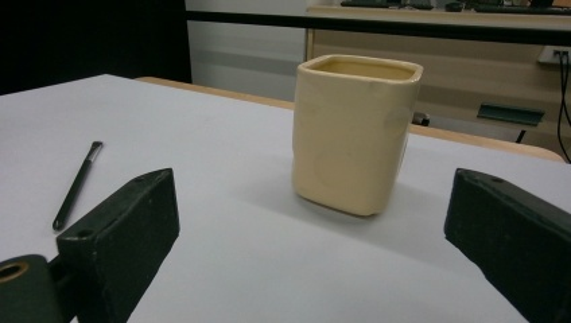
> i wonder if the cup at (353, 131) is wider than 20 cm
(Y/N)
N
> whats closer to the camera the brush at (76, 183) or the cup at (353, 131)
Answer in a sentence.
Of the brush at (76, 183) and the cup at (353, 131), the one in front from the camera's view is the cup.
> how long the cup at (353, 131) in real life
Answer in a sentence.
The longest side of the cup at (353, 131) is approximately 12.9 cm.
